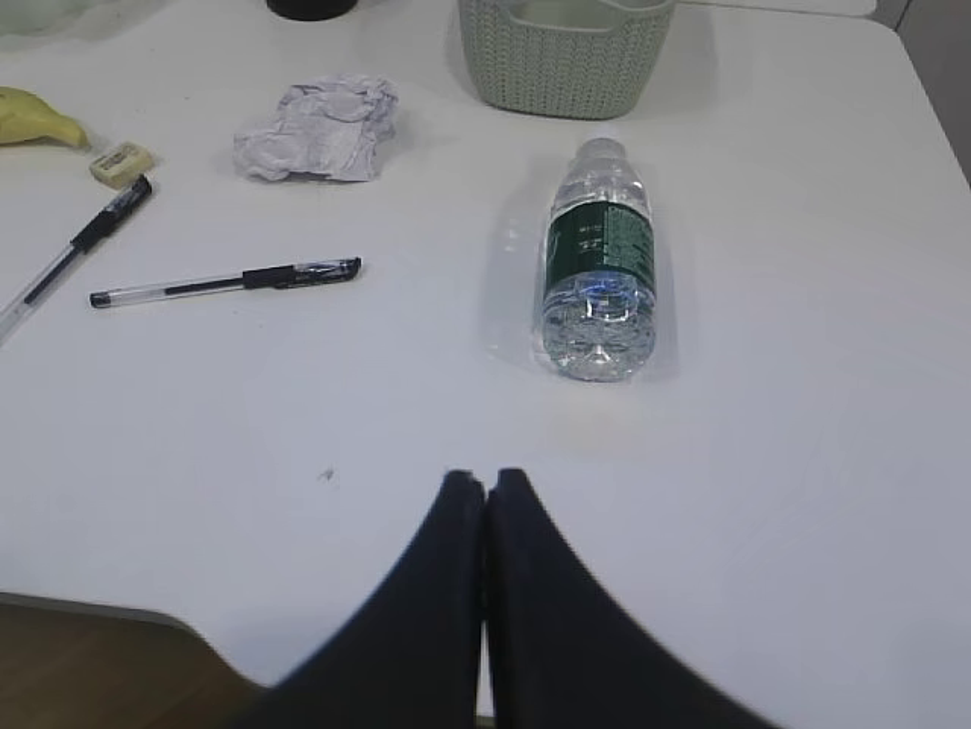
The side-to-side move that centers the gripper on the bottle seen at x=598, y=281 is 6.4 cm right.
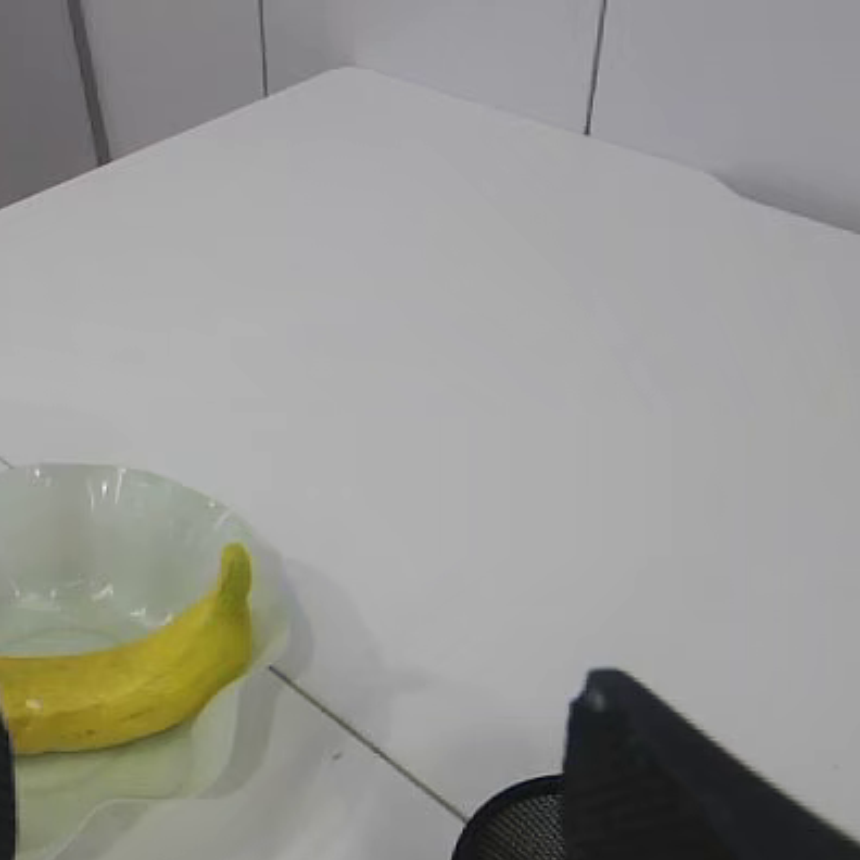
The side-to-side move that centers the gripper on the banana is 6.2 cm left.
